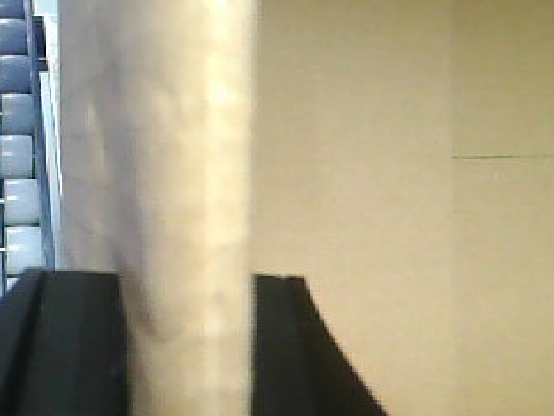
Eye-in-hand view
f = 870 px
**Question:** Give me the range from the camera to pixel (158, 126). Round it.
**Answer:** 3 in

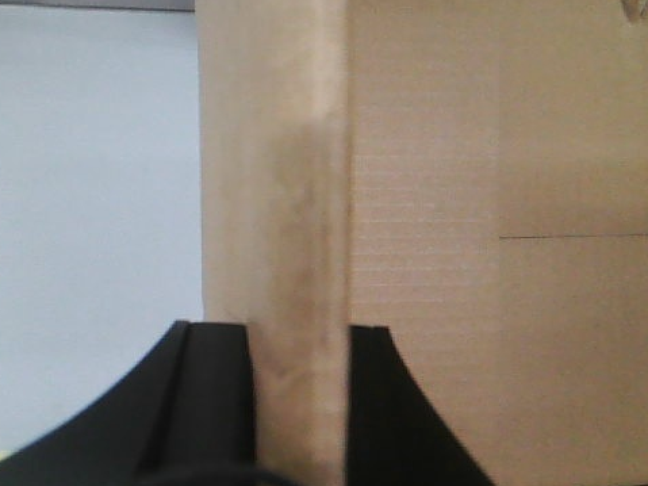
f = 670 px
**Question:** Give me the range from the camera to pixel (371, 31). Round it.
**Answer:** 13 in

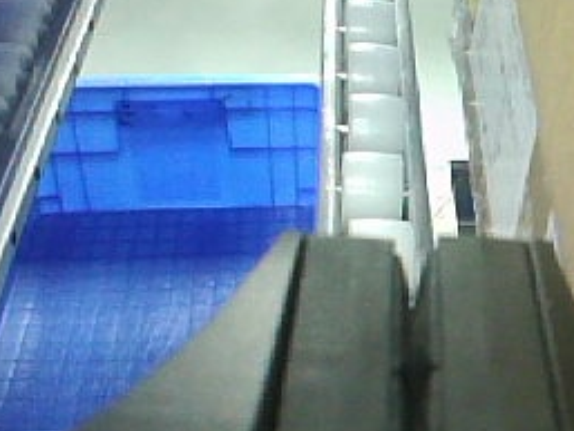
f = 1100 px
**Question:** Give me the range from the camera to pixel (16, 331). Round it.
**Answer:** 40 in

